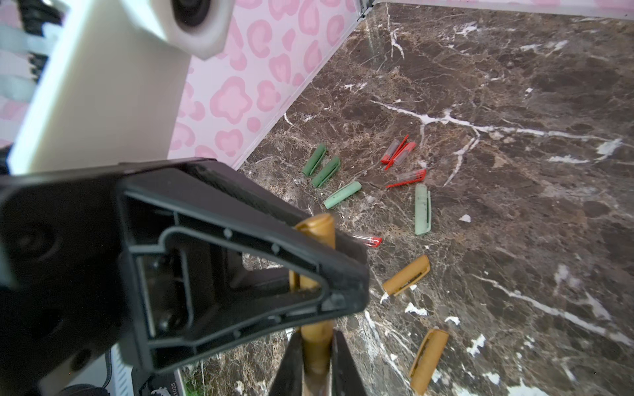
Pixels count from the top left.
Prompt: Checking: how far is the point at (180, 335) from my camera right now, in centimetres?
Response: 7.6cm

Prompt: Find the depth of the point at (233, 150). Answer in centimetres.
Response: 52.9cm

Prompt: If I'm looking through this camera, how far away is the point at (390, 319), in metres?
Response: 0.246m

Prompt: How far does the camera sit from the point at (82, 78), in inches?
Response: 2.6in

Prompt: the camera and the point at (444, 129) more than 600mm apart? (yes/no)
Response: No

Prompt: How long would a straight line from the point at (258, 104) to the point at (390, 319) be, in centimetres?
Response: 47.0cm

